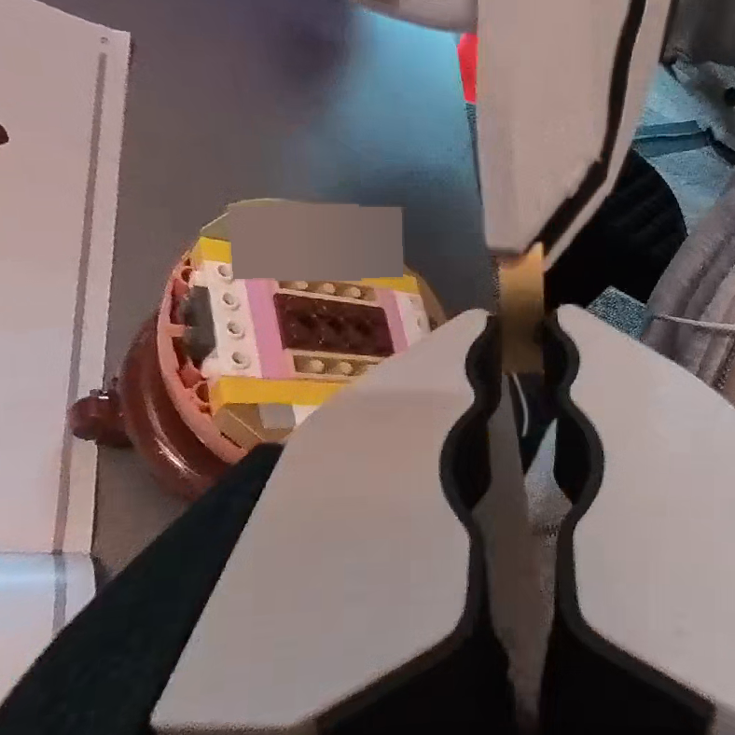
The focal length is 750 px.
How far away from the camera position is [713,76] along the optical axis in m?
2.850

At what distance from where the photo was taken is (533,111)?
0.111 m

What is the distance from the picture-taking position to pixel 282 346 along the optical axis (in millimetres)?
193

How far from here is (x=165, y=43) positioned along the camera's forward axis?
31.8cm

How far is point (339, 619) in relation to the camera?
0.246 feet

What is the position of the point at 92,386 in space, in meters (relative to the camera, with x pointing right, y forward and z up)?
(-0.074, 0.235, -0.006)

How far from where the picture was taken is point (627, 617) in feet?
0.225

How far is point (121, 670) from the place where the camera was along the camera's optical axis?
0.075 meters

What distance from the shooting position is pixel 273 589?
80 mm

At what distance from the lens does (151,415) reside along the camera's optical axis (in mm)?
207
